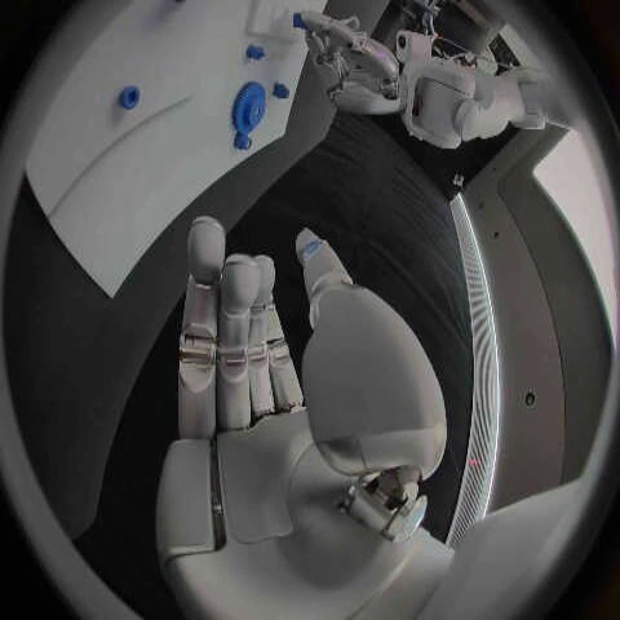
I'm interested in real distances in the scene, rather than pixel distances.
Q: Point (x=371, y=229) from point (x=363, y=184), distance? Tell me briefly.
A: Estimated: 40.3 cm.
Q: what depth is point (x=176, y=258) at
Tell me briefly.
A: Depth: 22.1 cm.
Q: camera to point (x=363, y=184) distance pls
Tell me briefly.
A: I'd say 117.2 cm.
